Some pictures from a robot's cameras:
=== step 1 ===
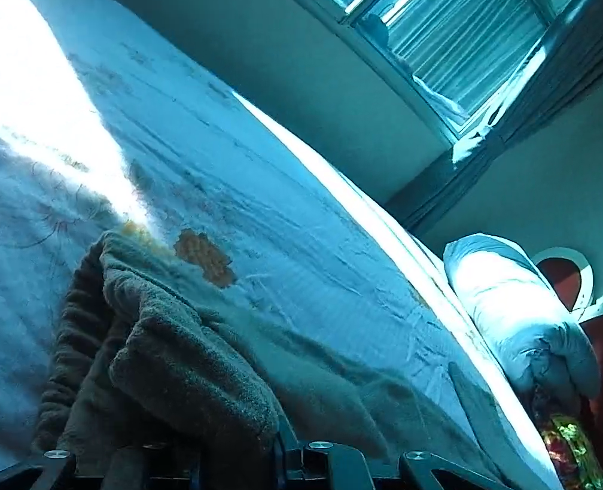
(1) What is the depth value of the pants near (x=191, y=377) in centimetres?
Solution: about 11.2 centimeters
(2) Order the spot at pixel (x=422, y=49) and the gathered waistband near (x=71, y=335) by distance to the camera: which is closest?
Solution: the gathered waistband near (x=71, y=335)
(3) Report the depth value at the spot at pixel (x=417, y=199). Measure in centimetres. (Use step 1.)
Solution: about 200.8 centimeters
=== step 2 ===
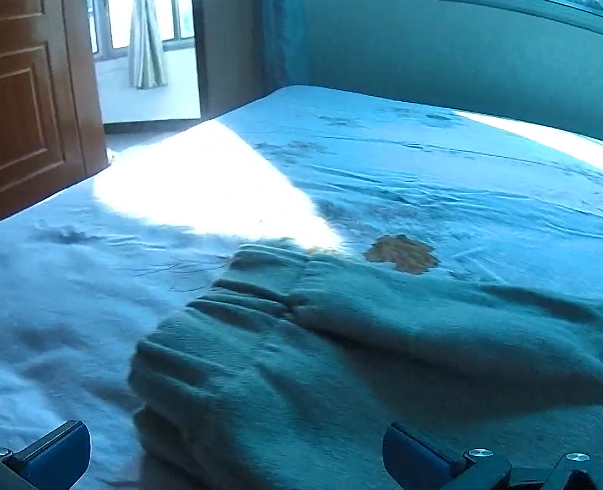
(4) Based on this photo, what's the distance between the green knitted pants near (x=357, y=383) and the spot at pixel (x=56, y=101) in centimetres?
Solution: about 220.4 centimeters
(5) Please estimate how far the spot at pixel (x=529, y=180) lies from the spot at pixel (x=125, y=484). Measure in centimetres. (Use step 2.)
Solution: about 59.0 centimeters
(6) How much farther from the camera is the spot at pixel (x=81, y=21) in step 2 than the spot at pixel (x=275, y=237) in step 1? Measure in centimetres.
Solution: 142.6 centimeters
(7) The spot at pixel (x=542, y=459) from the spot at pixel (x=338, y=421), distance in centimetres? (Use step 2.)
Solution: about 9.3 centimeters
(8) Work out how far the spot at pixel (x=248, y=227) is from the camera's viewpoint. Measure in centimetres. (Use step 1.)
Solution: about 46.6 centimeters
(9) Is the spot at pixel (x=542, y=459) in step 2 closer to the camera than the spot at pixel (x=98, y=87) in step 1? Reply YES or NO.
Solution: YES
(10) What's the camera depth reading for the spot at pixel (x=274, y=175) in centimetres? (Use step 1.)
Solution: about 70.4 centimeters
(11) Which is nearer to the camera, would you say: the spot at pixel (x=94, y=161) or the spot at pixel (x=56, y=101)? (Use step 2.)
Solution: the spot at pixel (x=56, y=101)
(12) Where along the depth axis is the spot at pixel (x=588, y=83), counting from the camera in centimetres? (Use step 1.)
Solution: about 183.3 centimeters
